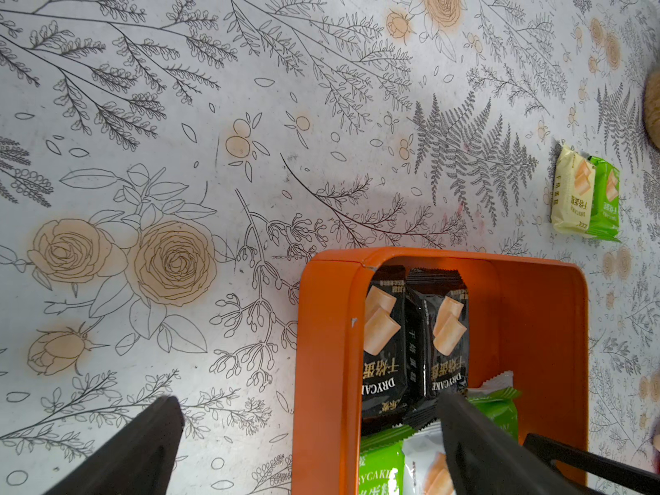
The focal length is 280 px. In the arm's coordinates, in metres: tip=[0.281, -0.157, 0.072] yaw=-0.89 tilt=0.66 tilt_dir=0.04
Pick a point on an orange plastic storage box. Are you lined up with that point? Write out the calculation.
Orange plastic storage box: at (538, 325)
Spot straight below the gripper: (253, 352)
Gap right in the image ≈ 0.213 m
Gap up in the image ≈ -0.002 m
Image right, in the arm's axes = (cos(yaw), sin(yaw)) = (cos(-0.89), sin(-0.89)) = (0.629, -0.777)
Image up, in the arm's axes = (-sin(yaw), cos(yaw)) = (0.777, 0.629)
Move = gap right * image right + gap up * image up = 0.213 * (0.629, -0.777) + (-0.002) * (0.777, 0.629) = (0.132, -0.167) m
New position = tip + move = (0.281, -0.157) + (0.132, -0.167) = (0.413, -0.324) m
Distance to move = sqrt(0.132^2 + (-0.167)^2) = 0.213 m
Lined up (within 0.02 m)? 0.213 >= 0.02, so no
